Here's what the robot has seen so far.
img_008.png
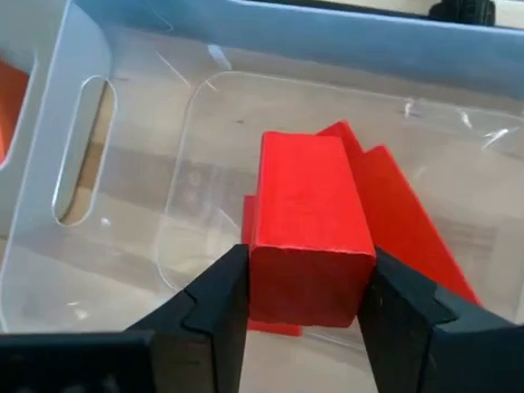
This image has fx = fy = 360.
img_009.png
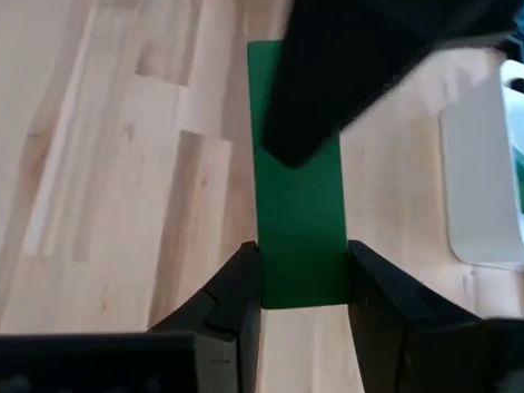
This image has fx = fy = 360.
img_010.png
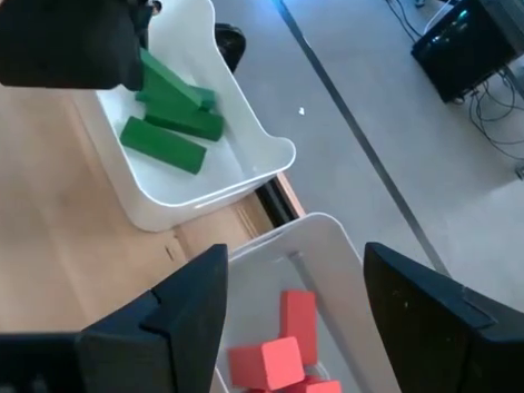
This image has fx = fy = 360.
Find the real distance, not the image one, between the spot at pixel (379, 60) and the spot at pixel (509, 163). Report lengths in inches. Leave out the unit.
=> 47.1
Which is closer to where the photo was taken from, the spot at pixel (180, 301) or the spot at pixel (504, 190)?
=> spot at pixel (180, 301)
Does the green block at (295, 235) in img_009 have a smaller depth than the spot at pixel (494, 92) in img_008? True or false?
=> true
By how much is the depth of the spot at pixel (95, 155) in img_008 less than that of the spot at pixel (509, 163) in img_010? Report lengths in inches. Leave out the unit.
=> 89.4
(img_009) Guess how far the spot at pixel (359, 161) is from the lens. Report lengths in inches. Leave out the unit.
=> 13.9
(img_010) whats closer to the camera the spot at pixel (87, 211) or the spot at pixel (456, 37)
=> spot at pixel (87, 211)
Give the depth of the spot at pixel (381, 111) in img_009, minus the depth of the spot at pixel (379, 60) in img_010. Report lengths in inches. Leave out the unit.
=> -73.0
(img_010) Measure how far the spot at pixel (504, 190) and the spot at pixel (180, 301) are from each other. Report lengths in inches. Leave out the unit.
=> 107.5
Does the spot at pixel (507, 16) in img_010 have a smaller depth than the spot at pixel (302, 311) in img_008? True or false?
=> false
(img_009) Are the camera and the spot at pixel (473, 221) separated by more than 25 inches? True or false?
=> false
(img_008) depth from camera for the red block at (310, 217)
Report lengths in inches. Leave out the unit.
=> 3.5
